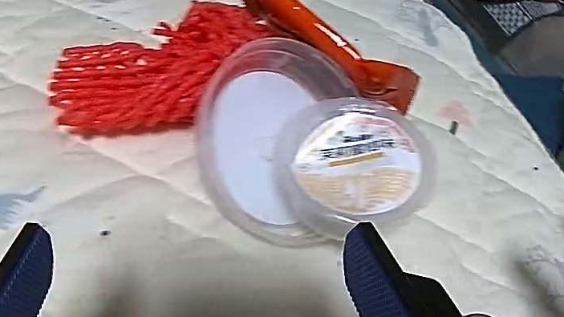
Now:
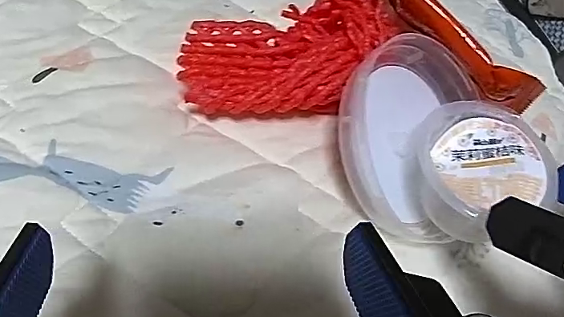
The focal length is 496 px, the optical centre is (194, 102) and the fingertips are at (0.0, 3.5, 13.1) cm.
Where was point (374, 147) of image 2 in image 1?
[226, 153]
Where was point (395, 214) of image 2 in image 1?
[256, 217]
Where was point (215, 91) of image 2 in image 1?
[83, 112]
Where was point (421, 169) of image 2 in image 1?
[289, 171]
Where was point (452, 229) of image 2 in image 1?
[325, 229]
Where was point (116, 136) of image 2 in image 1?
out of view
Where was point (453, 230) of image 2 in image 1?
[327, 230]
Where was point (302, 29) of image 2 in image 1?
[173, 45]
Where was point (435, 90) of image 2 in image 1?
[311, 91]
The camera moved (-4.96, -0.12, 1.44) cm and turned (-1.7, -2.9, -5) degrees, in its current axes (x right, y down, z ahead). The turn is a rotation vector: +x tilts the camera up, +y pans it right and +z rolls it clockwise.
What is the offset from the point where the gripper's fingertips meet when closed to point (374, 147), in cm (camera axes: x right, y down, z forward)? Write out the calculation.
Match in image 1: (226, 153)
Lens distortion: small
With the camera's turn undone = (226, 153) rotated by (1.7, 2.9, 5) degrees = (247, 142)
Shift in x = 247 − 374 = -127 px
Pixels from centre = 247 − 194 = 53 px
Depth = (focal length × move right − pixels from centre × move ahead) ÷ shift = (496 × (-4.96) − 53 × 1.44) ÷ (-127) = (-2460.16 − 76.32) ÷ (-127) = -2536.48 ÷ (-127) = 20.0 cm
Right of the camera ≈ 7.6 cm
Down from the camera ≈ 1.9 cm
Offset = (right, down, depth) − fingertips = (7.6, 1.9, 20.0) − (0.0, 3.5, 13.1) = (7.6, -1.6, 6.9) cm
Between the fingers? no
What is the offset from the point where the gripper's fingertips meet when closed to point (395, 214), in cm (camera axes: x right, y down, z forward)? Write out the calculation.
Match in image 1: (256, 217)
Lens distortion: too large to triangulate
Depth ≈ 18.7 cm
Right of the camera ≈ 8.2 cm
Down from the camera ≈ 4.6 cm
Offset = (right, down, depth) − fingertips = (8.2, 4.6, 18.7) − (0.0, 3.5, 13.1) = (8.2, 1.1, 5.6) cm
Between the fingers? no
